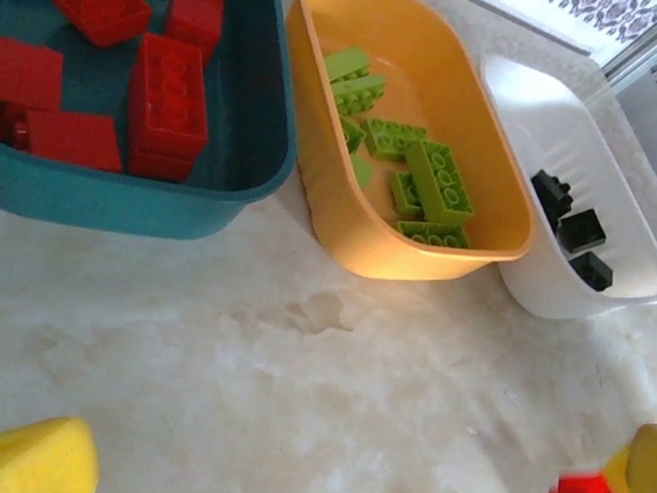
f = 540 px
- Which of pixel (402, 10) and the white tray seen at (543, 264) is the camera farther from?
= pixel (402, 10)
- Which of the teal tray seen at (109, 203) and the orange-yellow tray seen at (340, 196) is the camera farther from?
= orange-yellow tray
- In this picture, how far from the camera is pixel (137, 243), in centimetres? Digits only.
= 29.0
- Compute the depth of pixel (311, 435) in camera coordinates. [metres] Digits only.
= 0.287
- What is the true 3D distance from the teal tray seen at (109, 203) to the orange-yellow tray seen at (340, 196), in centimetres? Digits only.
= 12.5
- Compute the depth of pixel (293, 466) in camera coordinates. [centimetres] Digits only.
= 27.4
